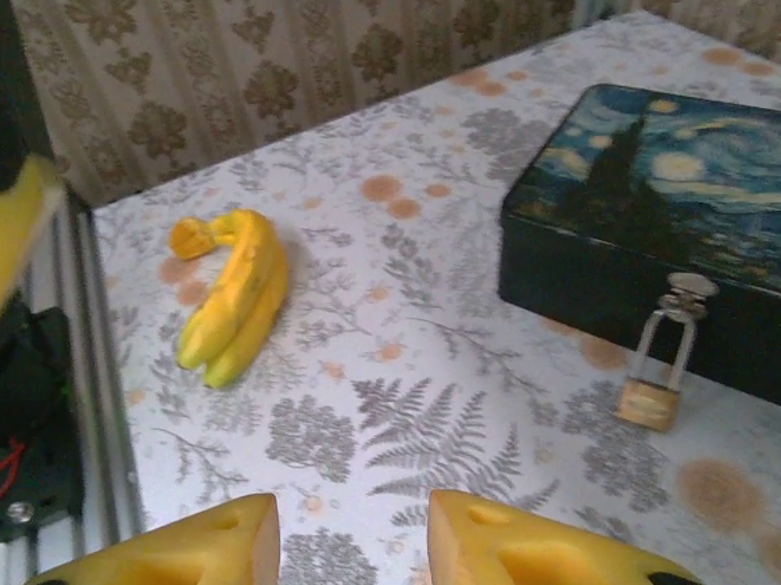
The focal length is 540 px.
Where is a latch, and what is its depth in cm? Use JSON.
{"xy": [690, 293], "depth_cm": 30.1}
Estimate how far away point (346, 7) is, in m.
0.621
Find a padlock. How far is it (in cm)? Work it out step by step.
Location: (648, 404)
Opposite edges: (641, 424), (692, 273)
Apparent size = √((692 − 641)² + (424 − 273)²) = 159 px
True size ≈ 9.3 cm
Distance from the camera = focal length × true size ÷ apparent size = 540 × 9.3 ÷ 159 = 31.6 cm
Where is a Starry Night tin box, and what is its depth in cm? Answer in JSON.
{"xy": [648, 189], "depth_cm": 34.1}
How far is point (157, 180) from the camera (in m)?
0.670
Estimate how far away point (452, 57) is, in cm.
71.9
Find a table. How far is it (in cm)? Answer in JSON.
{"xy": [357, 329], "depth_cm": 41.5}
